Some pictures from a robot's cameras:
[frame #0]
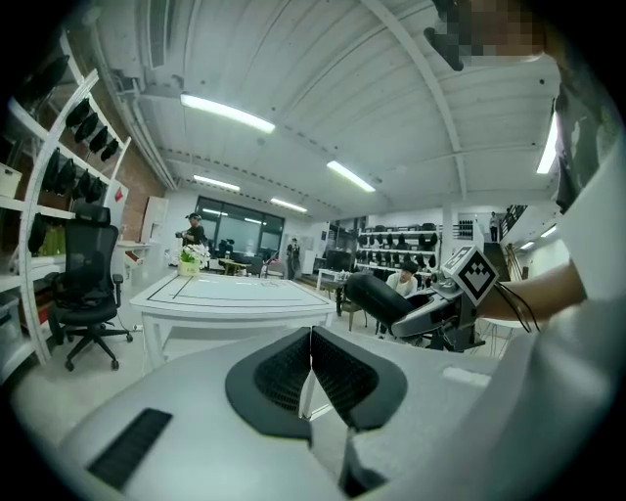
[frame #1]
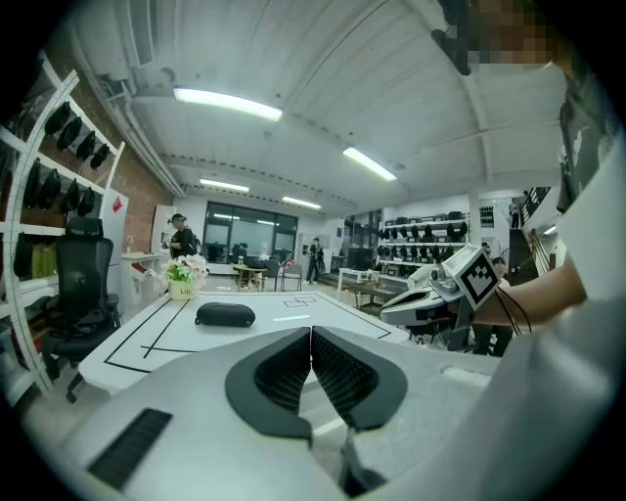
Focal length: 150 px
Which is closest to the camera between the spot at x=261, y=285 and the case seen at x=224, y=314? The case seen at x=224, y=314.
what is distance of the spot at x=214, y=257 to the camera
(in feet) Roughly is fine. About 15 ft.
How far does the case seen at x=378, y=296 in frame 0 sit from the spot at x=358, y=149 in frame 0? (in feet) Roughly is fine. About 9 ft.
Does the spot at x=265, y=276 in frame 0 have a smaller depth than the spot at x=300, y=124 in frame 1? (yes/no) No.
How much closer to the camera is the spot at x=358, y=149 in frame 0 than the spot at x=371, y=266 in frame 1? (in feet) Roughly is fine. 3 ft.
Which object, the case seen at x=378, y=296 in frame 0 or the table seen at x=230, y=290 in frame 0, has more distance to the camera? The table.
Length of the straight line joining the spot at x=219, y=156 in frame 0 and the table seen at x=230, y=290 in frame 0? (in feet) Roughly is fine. About 11 ft.
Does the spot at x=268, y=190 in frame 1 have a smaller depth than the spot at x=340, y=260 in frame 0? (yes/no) No.
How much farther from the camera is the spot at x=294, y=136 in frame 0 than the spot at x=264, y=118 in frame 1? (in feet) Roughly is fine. 1 ft.
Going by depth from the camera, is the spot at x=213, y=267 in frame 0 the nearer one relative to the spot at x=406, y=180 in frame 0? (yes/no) No.
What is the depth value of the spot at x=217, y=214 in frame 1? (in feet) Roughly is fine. About 14 ft.
